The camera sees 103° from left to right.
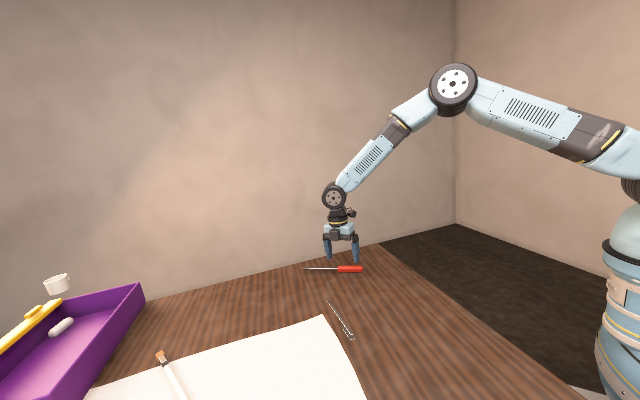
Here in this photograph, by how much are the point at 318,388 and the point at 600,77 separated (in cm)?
233.2

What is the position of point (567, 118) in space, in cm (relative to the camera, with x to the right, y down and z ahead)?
(55.4, -18.3, 57.2)

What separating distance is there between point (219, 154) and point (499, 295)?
7.706 feet

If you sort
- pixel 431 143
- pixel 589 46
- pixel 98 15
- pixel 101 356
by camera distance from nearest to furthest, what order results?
pixel 101 356
pixel 589 46
pixel 98 15
pixel 431 143

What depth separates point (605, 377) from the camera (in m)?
0.67

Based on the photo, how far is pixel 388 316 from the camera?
66.6 cm

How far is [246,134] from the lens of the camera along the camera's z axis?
2193mm

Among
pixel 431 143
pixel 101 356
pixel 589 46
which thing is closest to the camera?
pixel 101 356

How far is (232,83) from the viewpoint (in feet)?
6.85

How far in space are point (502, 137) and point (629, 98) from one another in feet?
2.62

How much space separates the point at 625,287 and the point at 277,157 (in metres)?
2.11

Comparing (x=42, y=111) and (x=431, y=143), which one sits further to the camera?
(x=431, y=143)

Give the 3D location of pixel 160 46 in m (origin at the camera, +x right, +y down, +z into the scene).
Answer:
(-1.193, -1.148, 1.910)

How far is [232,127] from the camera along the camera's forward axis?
215.2cm

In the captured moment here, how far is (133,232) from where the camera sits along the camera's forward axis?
2.11 meters

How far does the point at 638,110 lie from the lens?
1.45 meters

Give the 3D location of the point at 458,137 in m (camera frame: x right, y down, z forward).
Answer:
(1.475, -0.666, 2.719)

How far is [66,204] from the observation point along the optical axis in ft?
6.39

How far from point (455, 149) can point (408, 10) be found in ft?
4.71

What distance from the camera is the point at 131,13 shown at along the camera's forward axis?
5.994ft

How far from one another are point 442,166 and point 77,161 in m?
3.28

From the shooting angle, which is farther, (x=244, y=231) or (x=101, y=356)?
(x=244, y=231)
